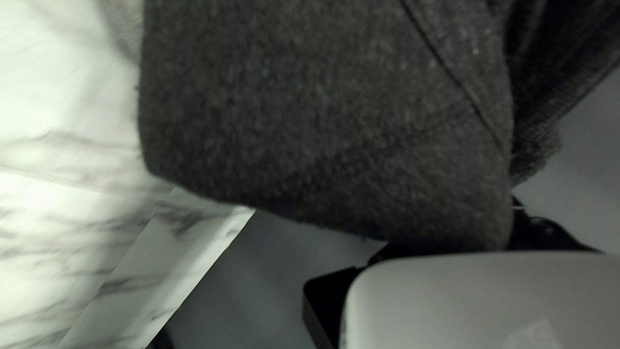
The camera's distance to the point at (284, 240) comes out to 533 mm.
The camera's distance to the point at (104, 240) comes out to 369 mm.
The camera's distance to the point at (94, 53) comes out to 257 mm.
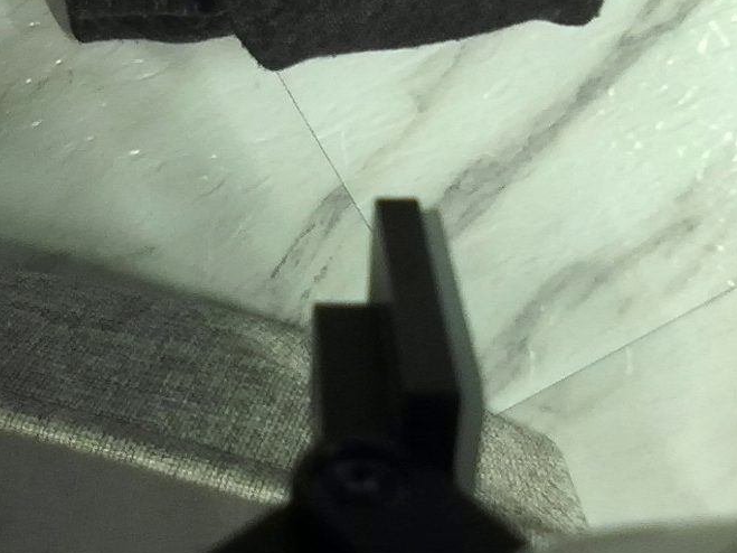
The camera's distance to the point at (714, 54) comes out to 398 mm.
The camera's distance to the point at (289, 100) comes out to 406 mm.
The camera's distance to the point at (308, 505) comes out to 104 mm.
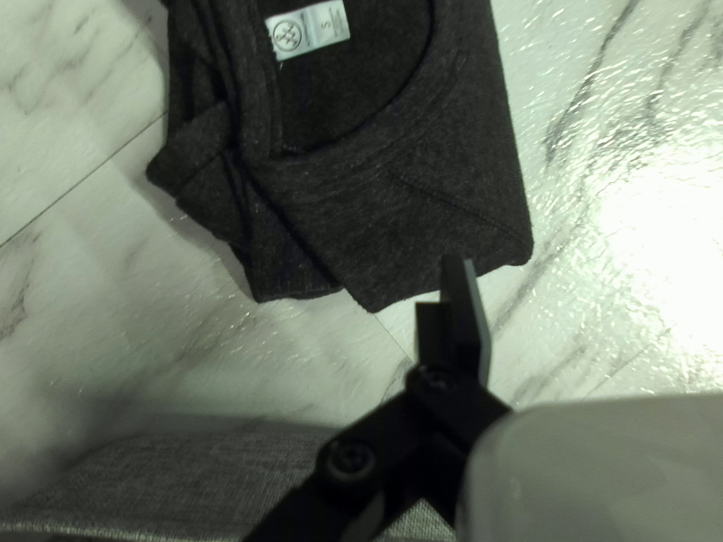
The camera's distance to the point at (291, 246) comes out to 283 mm.
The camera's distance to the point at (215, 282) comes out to 352 mm.
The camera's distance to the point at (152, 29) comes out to 349 mm.
